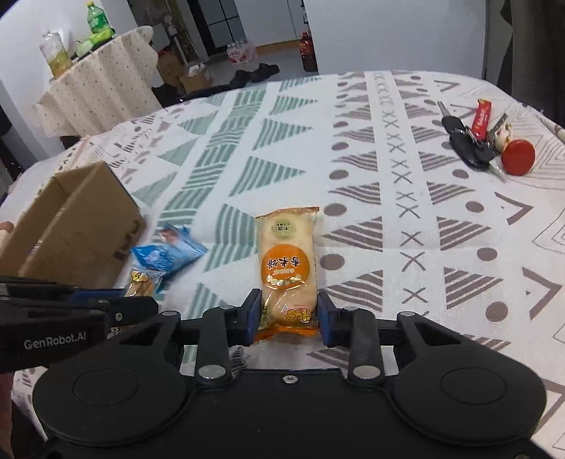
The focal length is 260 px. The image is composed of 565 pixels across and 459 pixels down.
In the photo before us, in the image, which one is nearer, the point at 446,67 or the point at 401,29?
the point at 401,29

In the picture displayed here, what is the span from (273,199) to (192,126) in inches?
11.10

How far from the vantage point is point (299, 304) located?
0.135m

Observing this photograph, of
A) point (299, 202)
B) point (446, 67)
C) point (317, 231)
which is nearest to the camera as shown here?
point (317, 231)

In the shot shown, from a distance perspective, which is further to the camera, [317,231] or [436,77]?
[436,77]

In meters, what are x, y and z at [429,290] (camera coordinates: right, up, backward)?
(0.098, -0.042, -0.164)

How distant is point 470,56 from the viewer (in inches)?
35.82

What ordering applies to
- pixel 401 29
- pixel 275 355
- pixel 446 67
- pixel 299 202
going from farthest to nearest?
pixel 446 67, pixel 401 29, pixel 299 202, pixel 275 355

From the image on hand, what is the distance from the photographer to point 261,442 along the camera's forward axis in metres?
0.036

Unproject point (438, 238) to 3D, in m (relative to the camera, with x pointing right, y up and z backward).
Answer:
(0.117, -0.006, -0.184)

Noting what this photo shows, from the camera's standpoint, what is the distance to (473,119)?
0.257 m

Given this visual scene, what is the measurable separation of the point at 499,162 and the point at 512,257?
0.399 ft

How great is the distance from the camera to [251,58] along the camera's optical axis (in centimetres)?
210.6

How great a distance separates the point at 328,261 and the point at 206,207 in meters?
0.142

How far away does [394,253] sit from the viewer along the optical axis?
18.8 cm

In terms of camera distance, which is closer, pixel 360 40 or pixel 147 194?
pixel 147 194

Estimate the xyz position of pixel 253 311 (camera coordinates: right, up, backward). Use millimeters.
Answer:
(-16, -35, -110)

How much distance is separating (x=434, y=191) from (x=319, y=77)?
329mm

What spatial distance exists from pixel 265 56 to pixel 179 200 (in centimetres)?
246.7

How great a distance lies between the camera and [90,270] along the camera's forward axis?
198mm

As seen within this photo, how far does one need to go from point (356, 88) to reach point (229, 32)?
319.1 cm

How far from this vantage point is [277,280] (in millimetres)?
143

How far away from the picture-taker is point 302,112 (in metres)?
0.349
